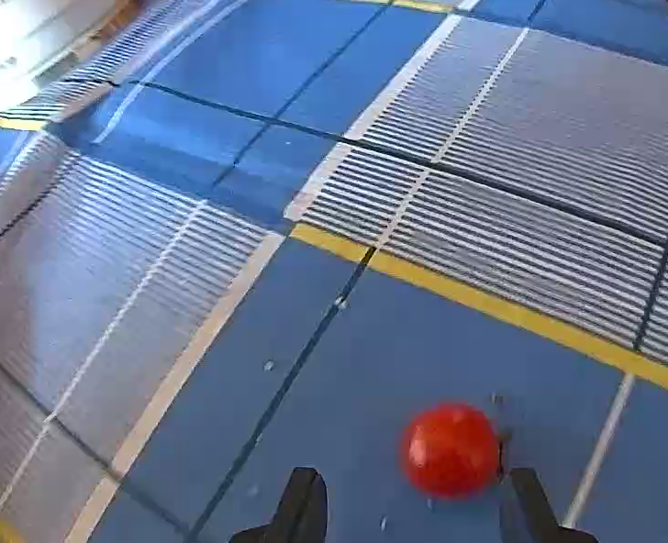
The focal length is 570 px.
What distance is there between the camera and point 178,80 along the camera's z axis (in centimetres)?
28.8

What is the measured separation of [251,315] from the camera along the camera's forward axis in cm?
19.7

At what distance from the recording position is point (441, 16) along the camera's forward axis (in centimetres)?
27.5

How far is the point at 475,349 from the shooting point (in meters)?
0.169

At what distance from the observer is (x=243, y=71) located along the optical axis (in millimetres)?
281

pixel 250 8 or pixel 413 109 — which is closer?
pixel 413 109

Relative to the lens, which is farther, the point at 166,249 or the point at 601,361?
the point at 166,249

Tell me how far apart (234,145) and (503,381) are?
0.516ft

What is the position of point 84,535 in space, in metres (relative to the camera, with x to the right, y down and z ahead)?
(-0.088, 0.085, 0.163)

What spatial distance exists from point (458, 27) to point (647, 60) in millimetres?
96

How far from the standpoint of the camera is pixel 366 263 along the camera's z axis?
19.7 cm

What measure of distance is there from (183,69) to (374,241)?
0.171m

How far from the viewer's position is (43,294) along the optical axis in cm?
22.4

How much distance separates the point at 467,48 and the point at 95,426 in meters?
0.231

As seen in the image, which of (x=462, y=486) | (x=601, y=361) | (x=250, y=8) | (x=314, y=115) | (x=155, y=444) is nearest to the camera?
(x=462, y=486)

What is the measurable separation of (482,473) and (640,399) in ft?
0.185

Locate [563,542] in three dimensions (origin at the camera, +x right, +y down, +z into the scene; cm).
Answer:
(4.0, 4.7, 8.5)

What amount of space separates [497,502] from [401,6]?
0.258m

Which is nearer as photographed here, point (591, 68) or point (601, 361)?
point (601, 361)

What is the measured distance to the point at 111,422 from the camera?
186mm

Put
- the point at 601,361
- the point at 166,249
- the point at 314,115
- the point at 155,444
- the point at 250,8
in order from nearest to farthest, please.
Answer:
the point at 601,361
the point at 155,444
the point at 166,249
the point at 314,115
the point at 250,8

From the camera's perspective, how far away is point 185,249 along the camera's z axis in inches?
8.70

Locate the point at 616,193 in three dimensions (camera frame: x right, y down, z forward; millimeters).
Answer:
(102, -31, 188)
